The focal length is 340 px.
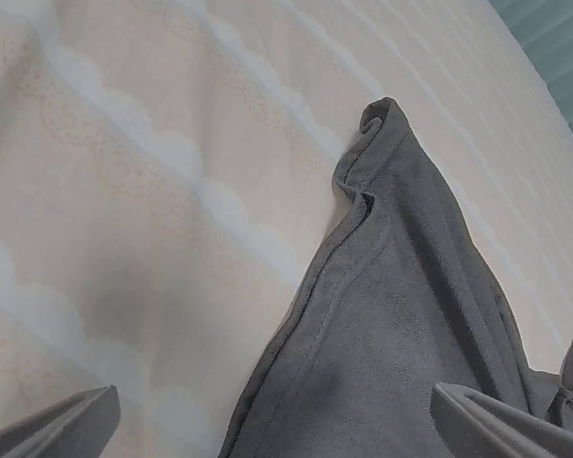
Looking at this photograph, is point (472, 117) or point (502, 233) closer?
point (502, 233)

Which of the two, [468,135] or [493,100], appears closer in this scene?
[468,135]

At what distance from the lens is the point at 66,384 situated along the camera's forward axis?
0.091 meters

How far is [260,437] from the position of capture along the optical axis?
0.385 feet

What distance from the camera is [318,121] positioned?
19.1cm

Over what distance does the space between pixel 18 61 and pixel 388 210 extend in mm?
193

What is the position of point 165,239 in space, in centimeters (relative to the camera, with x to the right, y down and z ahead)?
(-4.5, 0.4, 12.3)

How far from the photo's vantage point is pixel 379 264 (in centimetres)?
17.6

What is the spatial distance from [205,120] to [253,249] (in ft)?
0.203

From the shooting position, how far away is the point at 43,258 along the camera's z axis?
0.097 meters

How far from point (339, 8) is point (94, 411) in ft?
1.000

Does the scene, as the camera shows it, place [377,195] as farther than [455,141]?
No

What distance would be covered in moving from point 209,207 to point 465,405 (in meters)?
0.113

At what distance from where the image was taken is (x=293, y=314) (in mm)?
142

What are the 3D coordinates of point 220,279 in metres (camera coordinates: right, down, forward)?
(-0.026, 0.020, 0.131)

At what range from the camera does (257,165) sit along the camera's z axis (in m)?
0.157

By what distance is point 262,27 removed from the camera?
0.190 metres

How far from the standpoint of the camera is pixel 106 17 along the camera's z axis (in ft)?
0.432

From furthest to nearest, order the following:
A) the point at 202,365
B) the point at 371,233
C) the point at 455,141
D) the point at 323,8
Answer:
the point at 455,141, the point at 323,8, the point at 371,233, the point at 202,365

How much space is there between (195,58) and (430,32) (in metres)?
0.340

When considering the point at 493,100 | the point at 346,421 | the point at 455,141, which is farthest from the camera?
the point at 493,100

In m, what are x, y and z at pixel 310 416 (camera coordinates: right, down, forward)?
(0.010, 0.078, 0.130)

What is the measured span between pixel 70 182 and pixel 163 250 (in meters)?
0.042
